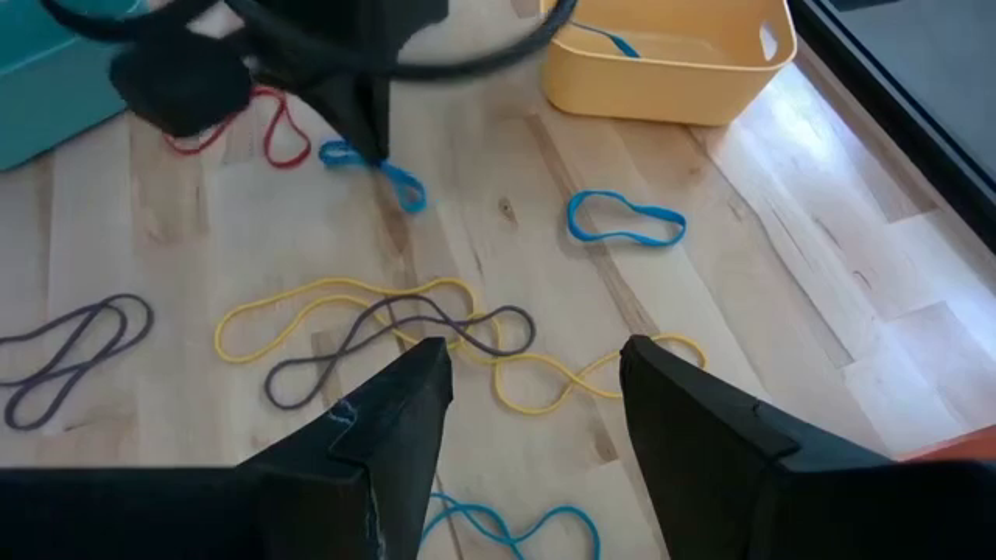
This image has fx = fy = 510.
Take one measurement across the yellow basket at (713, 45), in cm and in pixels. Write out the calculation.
Actual size ≈ 14.5 cm
Opposite edges: (545, 63), (786, 63)
Apparent size = 786 - 545 = 241 px
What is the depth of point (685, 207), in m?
0.316
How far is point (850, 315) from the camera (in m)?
0.286
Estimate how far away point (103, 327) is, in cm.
26.7
